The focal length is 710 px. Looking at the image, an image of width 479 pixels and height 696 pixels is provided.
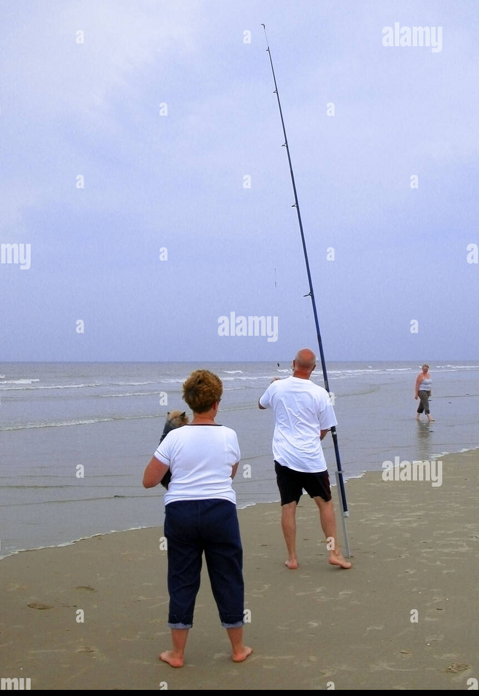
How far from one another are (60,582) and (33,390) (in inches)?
1188

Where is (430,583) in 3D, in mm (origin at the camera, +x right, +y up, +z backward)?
(1405, -1739, -5186)

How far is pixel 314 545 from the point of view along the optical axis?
21.3ft

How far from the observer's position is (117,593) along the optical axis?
520cm

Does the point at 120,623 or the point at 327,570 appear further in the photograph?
the point at 327,570

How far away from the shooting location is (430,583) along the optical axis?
5186 millimetres

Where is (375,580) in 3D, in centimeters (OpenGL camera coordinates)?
(102, -176, -532)

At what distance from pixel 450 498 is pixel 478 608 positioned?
3899mm

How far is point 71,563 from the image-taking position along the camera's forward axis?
239 inches

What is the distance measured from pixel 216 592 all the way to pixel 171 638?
0.45m

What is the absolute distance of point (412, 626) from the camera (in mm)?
4350

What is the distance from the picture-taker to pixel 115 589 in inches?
208

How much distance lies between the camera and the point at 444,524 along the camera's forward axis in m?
7.02

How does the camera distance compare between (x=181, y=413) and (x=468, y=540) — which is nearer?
(x=181, y=413)

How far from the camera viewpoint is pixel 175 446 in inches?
151

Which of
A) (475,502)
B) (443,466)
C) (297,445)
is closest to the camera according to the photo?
(297,445)

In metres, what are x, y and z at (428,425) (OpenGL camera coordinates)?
(4.62, -1.90, -17.23)

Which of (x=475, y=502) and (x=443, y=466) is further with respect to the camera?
(x=443, y=466)

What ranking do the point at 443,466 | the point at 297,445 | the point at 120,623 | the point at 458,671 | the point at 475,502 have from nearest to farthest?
the point at 458,671
the point at 120,623
the point at 297,445
the point at 475,502
the point at 443,466

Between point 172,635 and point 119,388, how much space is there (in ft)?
112

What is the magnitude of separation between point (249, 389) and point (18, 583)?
30971 millimetres

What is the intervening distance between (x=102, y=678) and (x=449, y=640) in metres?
1.98
